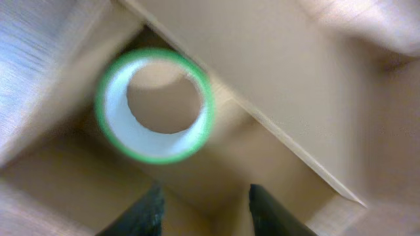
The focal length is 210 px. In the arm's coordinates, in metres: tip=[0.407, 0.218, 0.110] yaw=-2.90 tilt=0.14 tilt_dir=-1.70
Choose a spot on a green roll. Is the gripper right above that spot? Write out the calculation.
Green roll: pixel (155, 104)
Where the gripper would land: (202, 116)
Offset right in the image ≈ -0.045 m
Offset up in the image ≈ 0.012 m
Image right, in the arm's axes = (cos(yaw), sin(yaw)) = (cos(-2.90), sin(-2.90)) = (-0.971, -0.239)
Image up, in the arm's axes = (-sin(yaw), cos(yaw)) = (0.239, -0.971)
Move = offset right * image right + offset up * image up = -0.045 * (-0.971, -0.239) + 0.012 * (0.239, -0.971) = (0.047, -0.001) m
Target = tip + move = (0.407, 0.218) + (0.047, -0.001) = (0.454, 0.217) m
Length of the move = sqrt(0.047^2 + (-0.001)^2) = 0.047 m
Lined up (within 0.02 m)? 0.047 >= 0.02, so no
